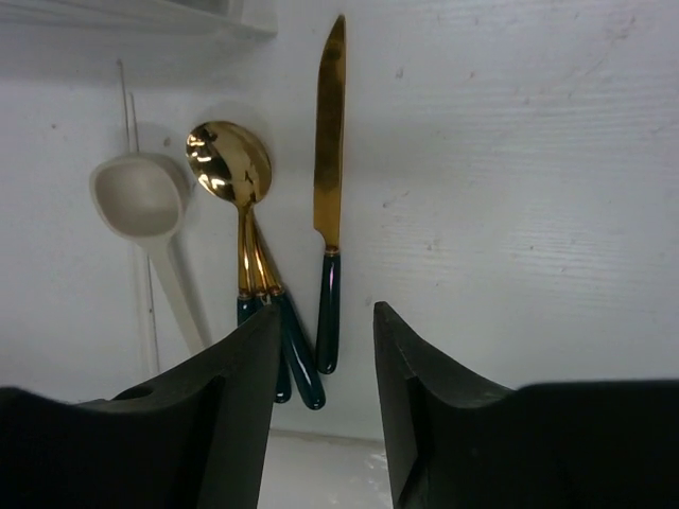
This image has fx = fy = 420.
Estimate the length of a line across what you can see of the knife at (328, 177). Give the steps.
Physical size ≈ 19.1 cm
Edge pixels: (324, 372), (332, 28)
Size in the image = √((332 - 324)² + (372 - 28)²) = 344 px
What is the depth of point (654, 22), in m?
0.169
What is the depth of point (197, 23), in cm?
19.9
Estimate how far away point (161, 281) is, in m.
0.268
